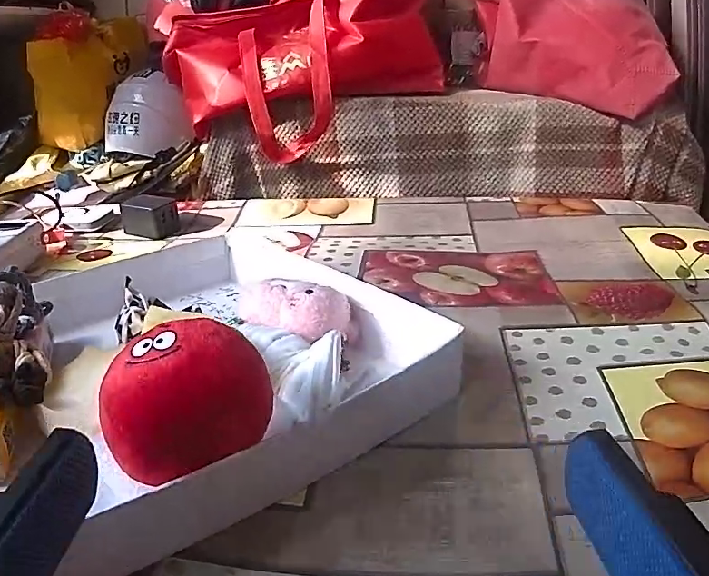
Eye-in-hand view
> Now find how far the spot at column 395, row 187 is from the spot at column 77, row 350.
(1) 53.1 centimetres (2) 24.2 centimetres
1
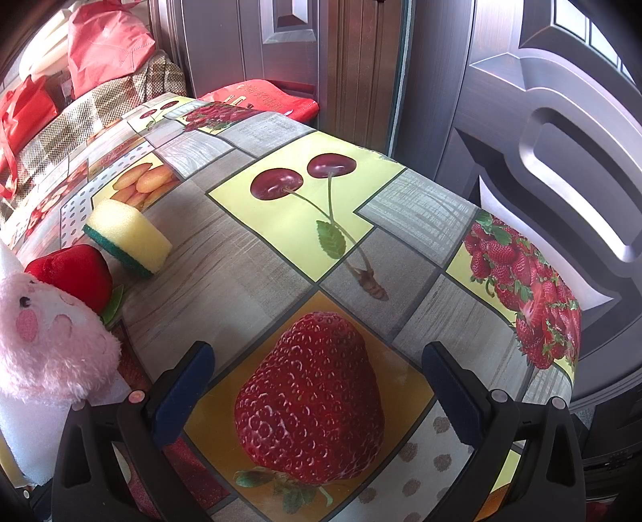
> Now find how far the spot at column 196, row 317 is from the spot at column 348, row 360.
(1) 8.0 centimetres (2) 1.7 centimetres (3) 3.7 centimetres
1
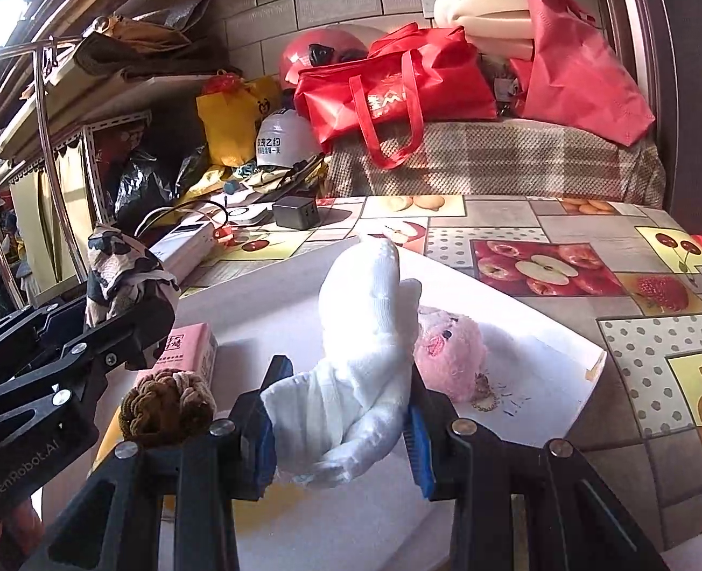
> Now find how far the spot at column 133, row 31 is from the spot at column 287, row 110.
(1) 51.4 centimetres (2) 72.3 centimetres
1
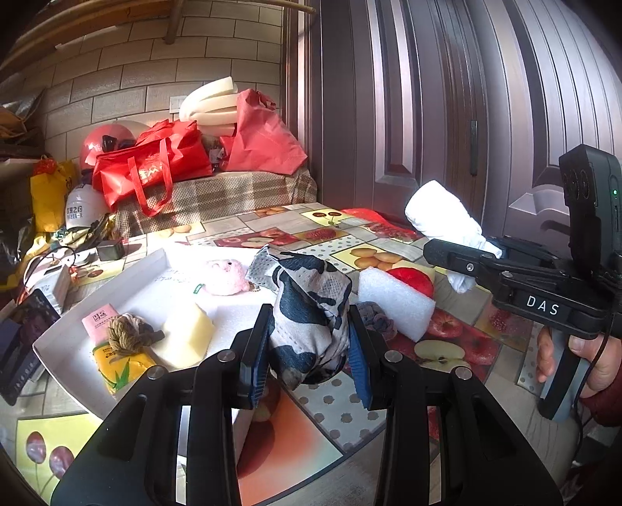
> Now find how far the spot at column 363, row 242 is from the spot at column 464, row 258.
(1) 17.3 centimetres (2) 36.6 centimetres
2
